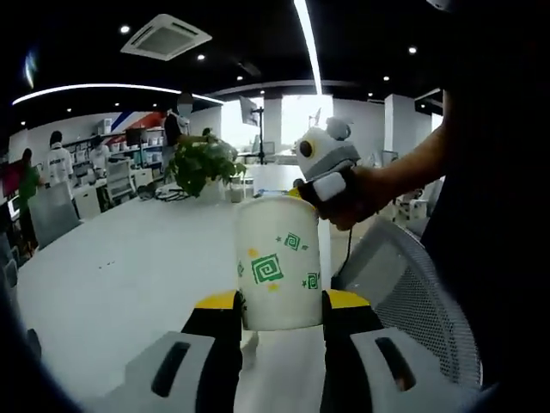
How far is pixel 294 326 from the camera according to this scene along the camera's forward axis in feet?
0.261

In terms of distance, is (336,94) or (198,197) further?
(336,94)

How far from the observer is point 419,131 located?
3576mm

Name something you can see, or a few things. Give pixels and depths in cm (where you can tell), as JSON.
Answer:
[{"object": "white paper cup", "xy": [279, 262], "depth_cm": 9.6}, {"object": "white table", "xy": [112, 258]}, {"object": "grey mesh chair", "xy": [404, 292]}, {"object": "potted plant", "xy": [196, 163], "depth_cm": 70.2}]

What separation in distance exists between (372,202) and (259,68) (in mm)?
5086

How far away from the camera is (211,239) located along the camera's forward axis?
0.534 metres

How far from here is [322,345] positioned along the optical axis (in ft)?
0.724

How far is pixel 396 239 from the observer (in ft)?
0.859

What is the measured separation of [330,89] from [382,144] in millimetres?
2383

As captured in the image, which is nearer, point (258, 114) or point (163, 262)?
point (163, 262)

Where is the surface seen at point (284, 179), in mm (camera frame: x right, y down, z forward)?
(34, -197, 1338)

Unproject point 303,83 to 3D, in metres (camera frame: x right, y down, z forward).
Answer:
(0.704, -3.520, 4.364)

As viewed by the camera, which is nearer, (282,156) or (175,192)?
(175,192)

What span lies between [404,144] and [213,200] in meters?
5.032

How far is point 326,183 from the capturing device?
6.74 inches

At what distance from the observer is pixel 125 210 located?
2.432 feet

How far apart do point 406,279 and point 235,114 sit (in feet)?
20.449

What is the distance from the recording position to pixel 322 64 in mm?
3335
